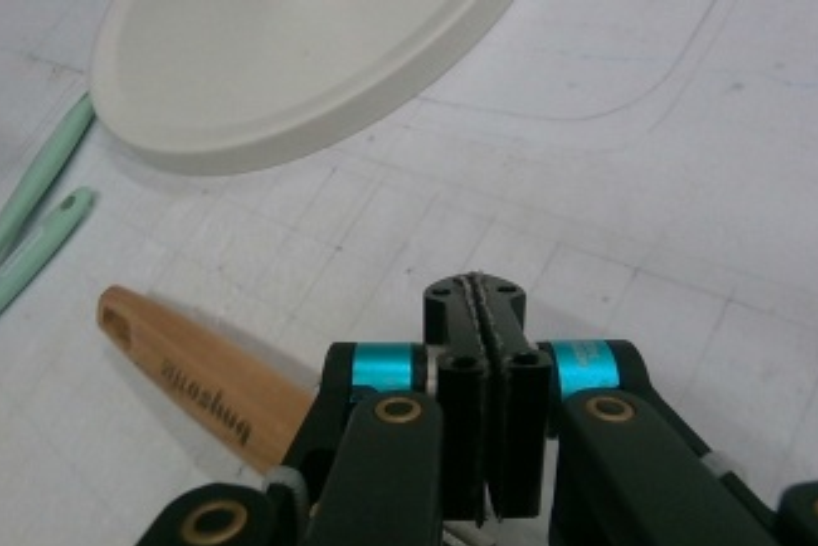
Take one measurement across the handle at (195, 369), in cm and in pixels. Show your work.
Actual span ≈ 2.1 cm
Edge pixels: (175, 402), (217, 336)
Span in the image = √((217 − 175)² + (402 − 336)²) = 78 px
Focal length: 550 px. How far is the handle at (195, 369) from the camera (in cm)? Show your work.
Depth = focal length × actual span / span in the image = 550 × 2.1 / 78 = 14.8 cm
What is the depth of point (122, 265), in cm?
19.4
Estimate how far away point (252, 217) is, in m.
0.179
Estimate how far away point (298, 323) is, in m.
0.154
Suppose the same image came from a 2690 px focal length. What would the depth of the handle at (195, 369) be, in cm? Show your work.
Depth = focal length × actual span / span in the image = 2690 × 2.1 / 78 = 72.4 cm
